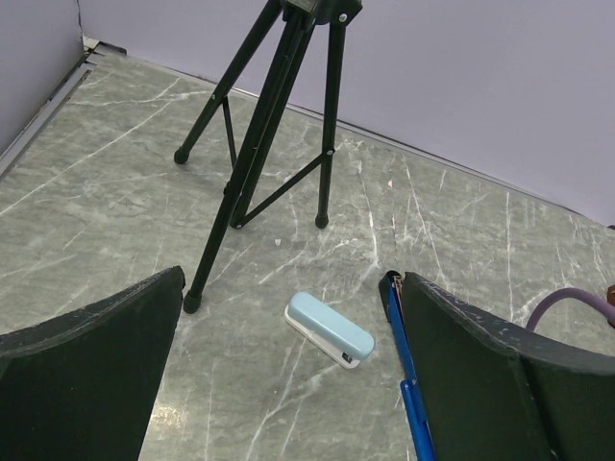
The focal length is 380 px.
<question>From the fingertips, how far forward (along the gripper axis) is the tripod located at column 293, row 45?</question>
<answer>18.3 cm</answer>
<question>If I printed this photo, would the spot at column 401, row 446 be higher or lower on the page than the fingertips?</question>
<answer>lower</answer>
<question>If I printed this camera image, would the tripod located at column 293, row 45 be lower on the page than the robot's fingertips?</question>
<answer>no</answer>
